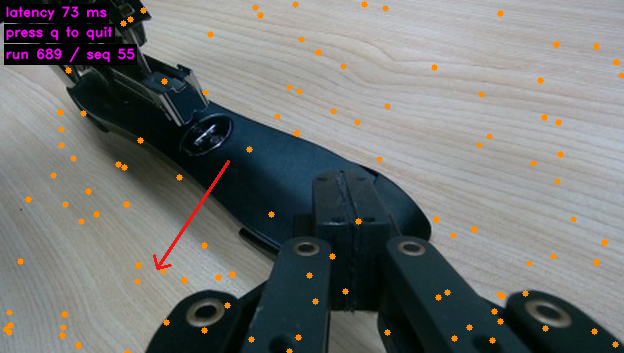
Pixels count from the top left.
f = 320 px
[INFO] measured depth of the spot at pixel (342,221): 2.9 inches
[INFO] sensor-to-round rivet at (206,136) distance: 6.0 inches
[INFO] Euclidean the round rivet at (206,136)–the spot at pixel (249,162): 1.1 inches
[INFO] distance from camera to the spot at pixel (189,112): 5.7 inches
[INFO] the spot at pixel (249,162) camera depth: 5.6 inches
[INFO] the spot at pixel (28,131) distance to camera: 8.5 inches
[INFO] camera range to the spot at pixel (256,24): 10.0 inches
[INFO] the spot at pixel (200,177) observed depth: 5.6 inches
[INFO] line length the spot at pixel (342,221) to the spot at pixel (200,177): 3.6 inches
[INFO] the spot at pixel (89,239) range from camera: 5.8 inches
